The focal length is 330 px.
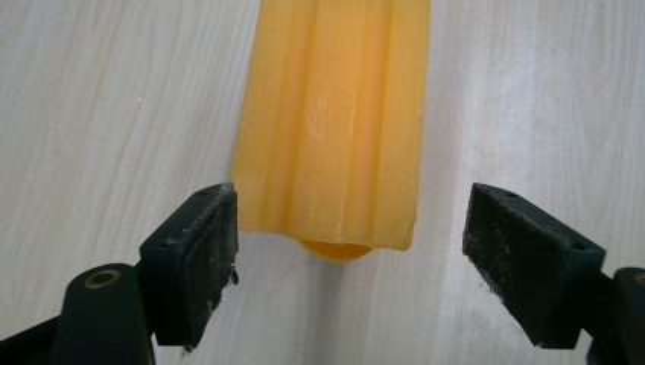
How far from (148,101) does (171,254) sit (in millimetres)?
208

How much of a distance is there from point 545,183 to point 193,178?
220 mm

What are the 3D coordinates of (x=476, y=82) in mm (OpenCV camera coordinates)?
(99, -64, 211)

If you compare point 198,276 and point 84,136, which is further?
point 84,136

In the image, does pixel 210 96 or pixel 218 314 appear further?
pixel 210 96

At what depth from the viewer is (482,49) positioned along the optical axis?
21.5 cm

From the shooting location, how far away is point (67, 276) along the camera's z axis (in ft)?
0.71

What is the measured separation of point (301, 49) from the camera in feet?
0.42

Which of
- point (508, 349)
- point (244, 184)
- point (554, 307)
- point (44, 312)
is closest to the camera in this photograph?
point (554, 307)

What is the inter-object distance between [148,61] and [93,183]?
9.5 centimetres

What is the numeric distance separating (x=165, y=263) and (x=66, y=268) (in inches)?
8.33

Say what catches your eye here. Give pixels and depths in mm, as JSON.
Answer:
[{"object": "orange block", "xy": [335, 123], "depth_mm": 122}]

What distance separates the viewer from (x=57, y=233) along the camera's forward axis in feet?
0.73

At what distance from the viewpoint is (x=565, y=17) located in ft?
0.70

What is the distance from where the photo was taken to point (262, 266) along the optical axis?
204 millimetres

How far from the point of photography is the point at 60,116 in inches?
9.41

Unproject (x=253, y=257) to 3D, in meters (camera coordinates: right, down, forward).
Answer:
(-0.043, 0.047, 0.206)

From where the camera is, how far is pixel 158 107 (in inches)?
9.13
